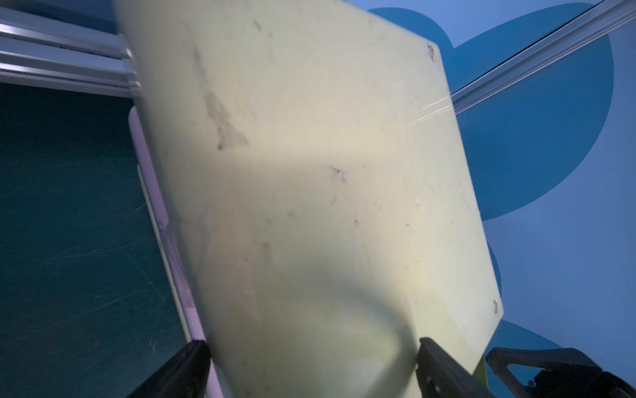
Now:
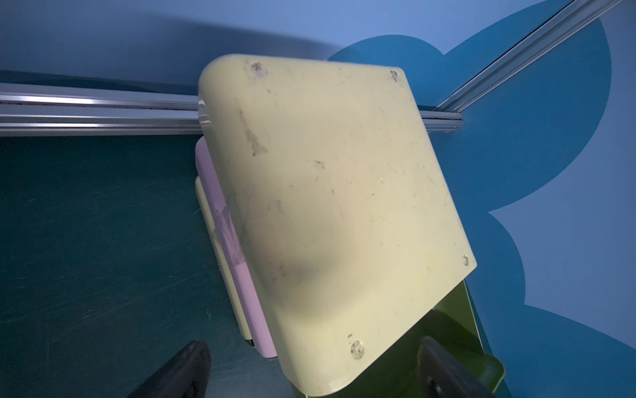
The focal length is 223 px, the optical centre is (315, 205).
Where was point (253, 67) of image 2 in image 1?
out of view
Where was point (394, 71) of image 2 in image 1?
[430, 46]
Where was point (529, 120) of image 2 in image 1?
[521, 133]
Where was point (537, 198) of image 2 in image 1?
[520, 213]
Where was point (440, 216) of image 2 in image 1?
[475, 250]
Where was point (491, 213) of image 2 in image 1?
hidden
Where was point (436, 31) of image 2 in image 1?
[453, 16]
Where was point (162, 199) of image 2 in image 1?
[89, 187]
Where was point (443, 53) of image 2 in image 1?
[454, 46]
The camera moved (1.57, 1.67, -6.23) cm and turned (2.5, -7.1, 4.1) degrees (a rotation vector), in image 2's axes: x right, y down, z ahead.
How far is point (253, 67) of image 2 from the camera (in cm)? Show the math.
Match in image 1: out of view, so can't triangulate
Estimated depth ≈ 13.8 cm
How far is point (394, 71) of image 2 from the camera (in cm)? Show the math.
Match in image 1: (430, 46)
Lens distortion: small, but non-square pixels can throw off triangulation
Estimated depth ≈ 20.2 cm
